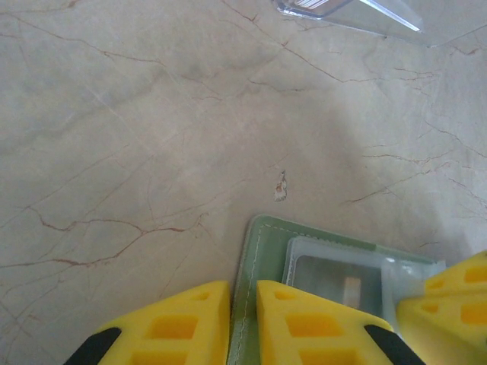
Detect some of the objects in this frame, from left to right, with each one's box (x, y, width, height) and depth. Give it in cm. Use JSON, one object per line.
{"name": "clear plastic container", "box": [272, 0, 215, 46], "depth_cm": 15.5}
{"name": "clear plastic container", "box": [282, 236, 163, 93], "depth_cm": 11.7}

